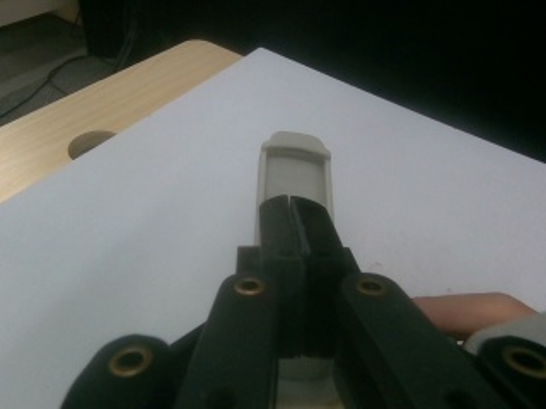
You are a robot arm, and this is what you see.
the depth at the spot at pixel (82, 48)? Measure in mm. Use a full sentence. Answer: From the viewpoint of this photo, the spot at pixel (82, 48) is 1662 mm away.
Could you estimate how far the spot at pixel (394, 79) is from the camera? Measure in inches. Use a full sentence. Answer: Along the camera's viewing axis, the spot at pixel (394, 79) is 20.4 in out.
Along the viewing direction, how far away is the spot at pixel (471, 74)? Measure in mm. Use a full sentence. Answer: In camera coordinates, the spot at pixel (471, 74) has a depth of 476 mm.
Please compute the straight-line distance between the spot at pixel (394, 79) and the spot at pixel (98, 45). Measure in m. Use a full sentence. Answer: Measured point to point, the spot at pixel (394, 79) and the spot at pixel (98, 45) are 1.265 m apart.
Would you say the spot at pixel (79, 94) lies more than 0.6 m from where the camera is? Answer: No.
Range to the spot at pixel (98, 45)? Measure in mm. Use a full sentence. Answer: Seen from the camera, the spot at pixel (98, 45) lies at a depth of 1362 mm.
